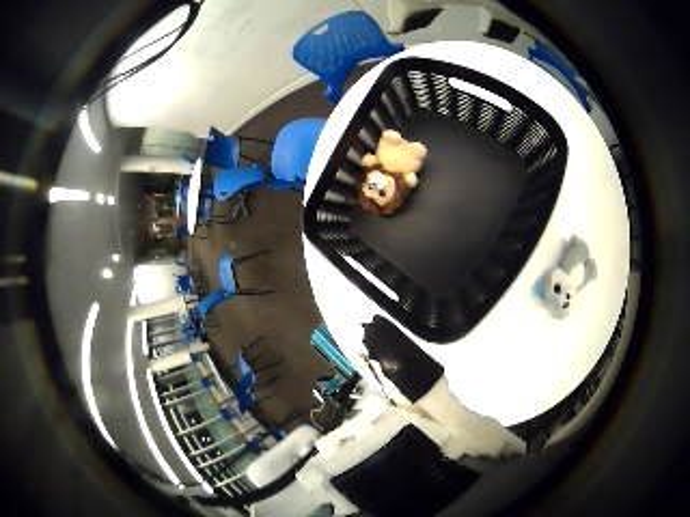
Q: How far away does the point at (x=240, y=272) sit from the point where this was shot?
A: 256.5 cm
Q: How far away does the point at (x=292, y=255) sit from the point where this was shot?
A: 182.6 cm
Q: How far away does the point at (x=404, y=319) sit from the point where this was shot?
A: 19.4 cm
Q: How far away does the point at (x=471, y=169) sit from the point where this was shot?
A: 22.5 cm
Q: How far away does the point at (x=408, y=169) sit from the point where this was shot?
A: 23.8 cm
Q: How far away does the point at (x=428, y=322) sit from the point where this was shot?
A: 20.2 cm
